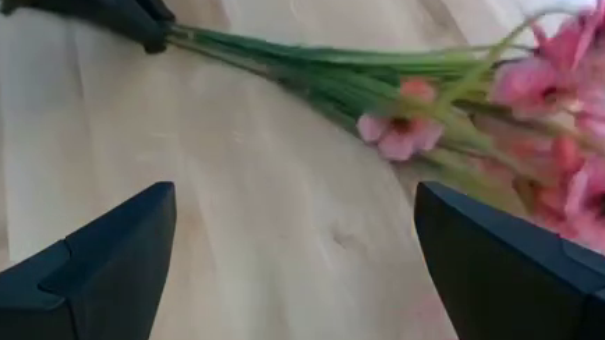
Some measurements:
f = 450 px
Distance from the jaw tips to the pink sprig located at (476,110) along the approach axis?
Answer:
That'd be 0.089 meters.
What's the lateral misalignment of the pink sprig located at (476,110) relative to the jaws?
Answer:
Estimate: 0.081 meters to the right.
